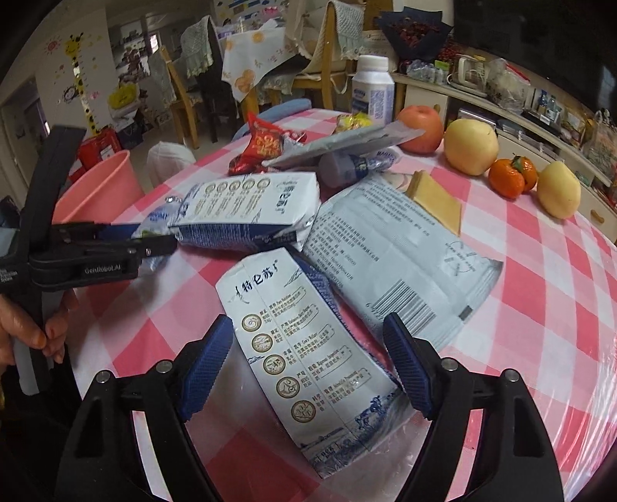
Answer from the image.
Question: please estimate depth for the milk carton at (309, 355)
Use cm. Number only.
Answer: 11.1

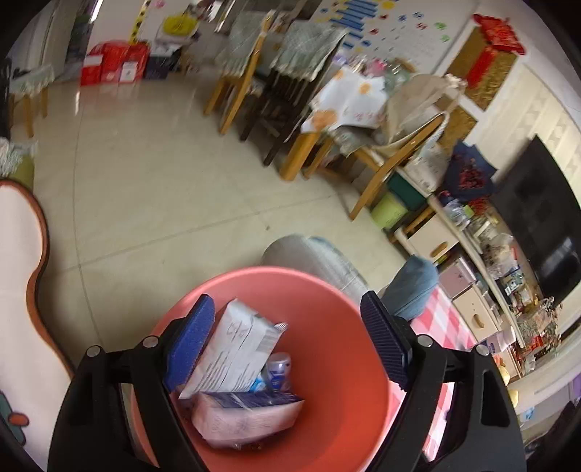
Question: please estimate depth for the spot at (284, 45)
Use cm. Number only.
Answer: 89.9

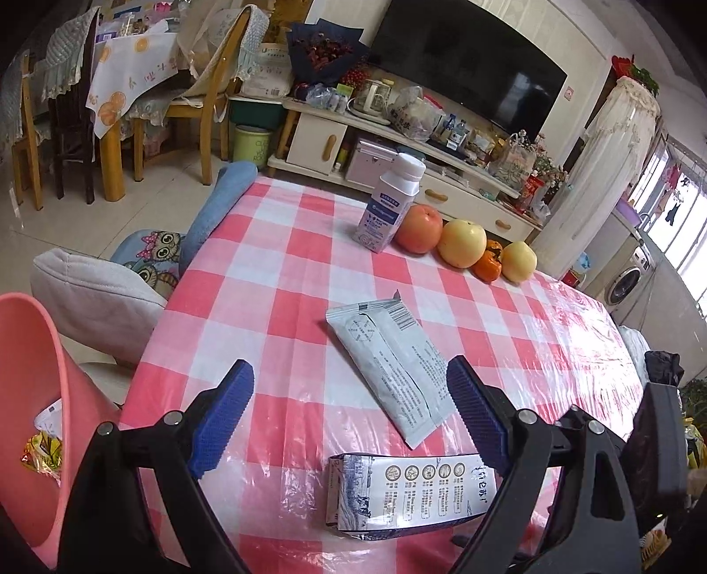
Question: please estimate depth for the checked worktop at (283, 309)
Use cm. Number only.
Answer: 25.5

